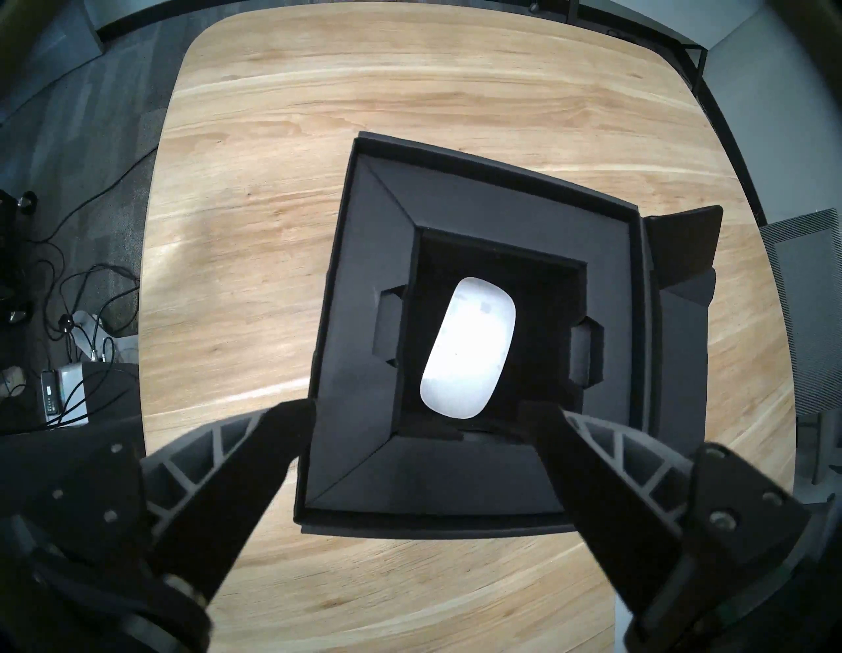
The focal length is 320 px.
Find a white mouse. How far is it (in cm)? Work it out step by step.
Position in the image: (468, 346)
Endpoints: (436, 337), (504, 363)
Size in the image = √((504 - 436)² + (363 - 337)²) = 73 px
Actual size ≈ 5.7 cm
Distance from the camera = focal length · actual size / size in the image = 320 · 5.7 / 73 = 25.0 cm
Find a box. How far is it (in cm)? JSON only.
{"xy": [364, 219], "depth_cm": 18.5}
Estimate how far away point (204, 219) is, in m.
0.30
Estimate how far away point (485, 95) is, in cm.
39.6
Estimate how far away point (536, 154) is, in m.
0.40
